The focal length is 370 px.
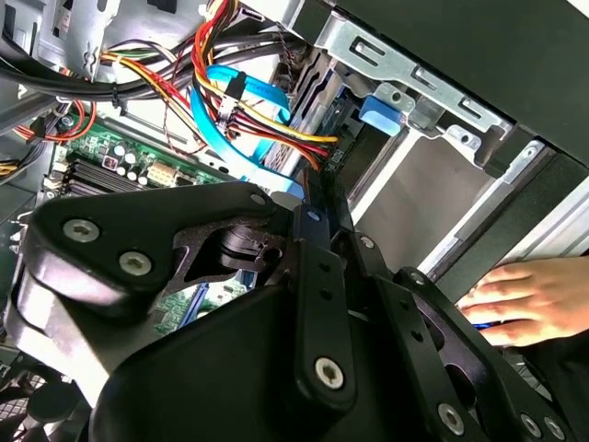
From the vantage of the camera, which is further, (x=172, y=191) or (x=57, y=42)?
(x=57, y=42)

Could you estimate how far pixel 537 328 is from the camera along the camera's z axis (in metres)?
0.371

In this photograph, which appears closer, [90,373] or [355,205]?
[90,373]

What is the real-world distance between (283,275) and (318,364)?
0.112 ft

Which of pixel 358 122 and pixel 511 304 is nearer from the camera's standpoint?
pixel 358 122

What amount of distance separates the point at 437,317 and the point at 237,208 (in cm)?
6.7

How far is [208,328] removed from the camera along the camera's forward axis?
7.1 centimetres

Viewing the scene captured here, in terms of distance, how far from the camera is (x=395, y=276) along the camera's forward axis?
12.4cm

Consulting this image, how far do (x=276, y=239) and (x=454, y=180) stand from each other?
13.7cm

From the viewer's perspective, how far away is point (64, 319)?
0.222 feet

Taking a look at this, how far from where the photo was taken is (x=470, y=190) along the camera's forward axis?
0.175m

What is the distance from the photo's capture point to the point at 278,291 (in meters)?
0.089

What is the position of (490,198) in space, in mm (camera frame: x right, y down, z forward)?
(85, -9, 157)

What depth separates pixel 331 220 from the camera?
13.5cm

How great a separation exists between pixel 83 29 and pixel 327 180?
175 millimetres

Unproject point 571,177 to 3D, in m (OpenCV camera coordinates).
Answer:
(0.113, -0.017, 0.145)

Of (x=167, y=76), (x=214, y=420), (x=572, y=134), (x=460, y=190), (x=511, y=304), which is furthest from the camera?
(x=511, y=304)

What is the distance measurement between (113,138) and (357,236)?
0.798ft

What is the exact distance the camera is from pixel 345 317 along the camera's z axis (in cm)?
7.9

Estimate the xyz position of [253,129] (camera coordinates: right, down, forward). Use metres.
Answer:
(-0.016, -0.037, 0.149)

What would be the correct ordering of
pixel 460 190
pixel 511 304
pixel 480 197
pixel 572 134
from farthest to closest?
pixel 511 304, pixel 460 190, pixel 480 197, pixel 572 134

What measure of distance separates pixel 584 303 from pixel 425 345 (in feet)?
1.327

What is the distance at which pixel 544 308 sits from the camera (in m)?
0.369
